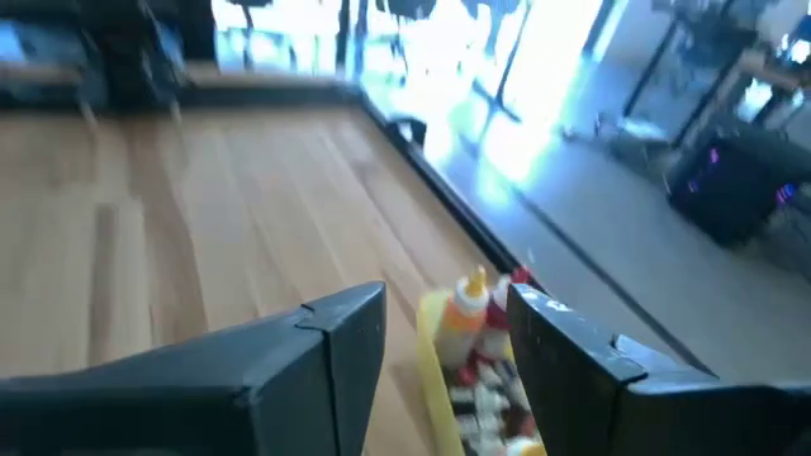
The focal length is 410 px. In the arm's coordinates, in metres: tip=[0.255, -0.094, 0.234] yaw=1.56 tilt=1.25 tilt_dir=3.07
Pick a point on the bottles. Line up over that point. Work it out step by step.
Bottles: at (472, 304)
Going straight down, the gripper lands: below the picture
Error right in the picture ≈ 0.063 m
Error up in the picture ≈ 0.141 m
Picture right, in the arm's axes = (cos(yaw), sin(yaw)) = (cos(1.56), sin(1.56)) = (0.011, 1.000)
Picture up, in the arm's axes = (-sin(yaw), cos(yaw)) = (-1.000, 0.011)
Move = error right × picture right + error up × picture up = 0.063 × (0.011, 1.000) + 0.141 × (-1.000, 0.011) = (-0.140, 0.065) m
New position = tip + move = (0.255, -0.094) + (-0.140, 0.065) = (0.115, -0.029) m
Distance to move = √((-0.140)² + 0.065²) = 0.154 m
Lined up before the move (within 0.02 m)? 0.154 ≥ 0.02, so no
